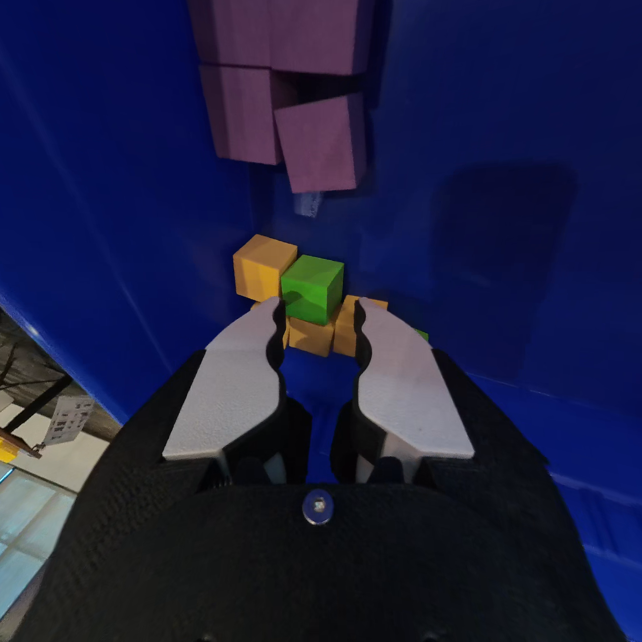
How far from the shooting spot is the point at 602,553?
0.387ft

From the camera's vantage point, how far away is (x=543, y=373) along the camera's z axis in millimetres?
157

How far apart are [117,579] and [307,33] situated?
125mm

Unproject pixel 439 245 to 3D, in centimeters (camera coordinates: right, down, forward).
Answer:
(5.5, -3.5, 12.6)

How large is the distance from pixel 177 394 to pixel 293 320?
8.1 cm

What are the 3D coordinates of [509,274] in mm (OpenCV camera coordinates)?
(88, -22, 126)

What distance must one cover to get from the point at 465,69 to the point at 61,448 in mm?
6093

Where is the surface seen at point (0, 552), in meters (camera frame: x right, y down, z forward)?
(-4.028, 2.909, 3.388)

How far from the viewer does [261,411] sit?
0.072 metres

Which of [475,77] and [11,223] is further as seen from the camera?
[475,77]

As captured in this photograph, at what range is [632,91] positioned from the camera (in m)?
0.080

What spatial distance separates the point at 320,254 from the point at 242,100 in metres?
0.074

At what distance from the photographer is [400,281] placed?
14.5 cm

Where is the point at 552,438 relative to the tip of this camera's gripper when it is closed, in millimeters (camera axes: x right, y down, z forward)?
(129, 75, 6)

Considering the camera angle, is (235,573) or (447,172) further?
(447,172)

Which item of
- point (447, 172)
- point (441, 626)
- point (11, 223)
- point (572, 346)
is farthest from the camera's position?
point (572, 346)

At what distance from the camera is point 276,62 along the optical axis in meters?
0.079

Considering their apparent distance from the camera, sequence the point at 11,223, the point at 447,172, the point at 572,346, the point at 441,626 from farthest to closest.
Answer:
the point at 572,346
the point at 447,172
the point at 11,223
the point at 441,626

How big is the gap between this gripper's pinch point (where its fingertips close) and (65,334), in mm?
99

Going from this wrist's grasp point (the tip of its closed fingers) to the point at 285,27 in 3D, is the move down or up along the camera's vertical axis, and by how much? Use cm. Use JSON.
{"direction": "up", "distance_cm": 7.1}

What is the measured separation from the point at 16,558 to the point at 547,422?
5852 mm

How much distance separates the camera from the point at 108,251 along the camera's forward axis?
8.0cm

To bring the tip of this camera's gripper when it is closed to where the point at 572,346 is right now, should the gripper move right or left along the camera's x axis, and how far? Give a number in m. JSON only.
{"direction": "right", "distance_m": 0.132}

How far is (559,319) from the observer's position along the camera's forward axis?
0.133 metres

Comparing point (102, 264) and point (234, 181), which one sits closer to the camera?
point (102, 264)

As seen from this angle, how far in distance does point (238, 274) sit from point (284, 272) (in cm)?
2.4

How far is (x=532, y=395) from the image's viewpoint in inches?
6.57
